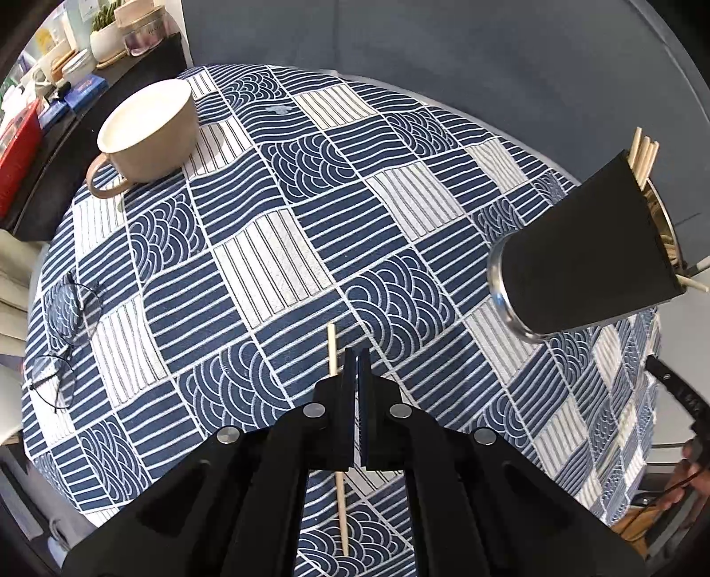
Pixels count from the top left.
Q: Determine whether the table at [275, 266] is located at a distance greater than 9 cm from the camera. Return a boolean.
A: true
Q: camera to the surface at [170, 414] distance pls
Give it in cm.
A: 15.1 cm.
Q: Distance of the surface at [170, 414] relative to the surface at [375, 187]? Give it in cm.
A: My estimate is 25.2 cm.
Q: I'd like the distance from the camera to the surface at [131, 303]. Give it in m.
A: About 0.167 m from the camera.
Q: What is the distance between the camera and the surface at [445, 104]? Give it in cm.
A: I'd say 29.0 cm.
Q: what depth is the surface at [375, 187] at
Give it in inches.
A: It's 9.2 in away.
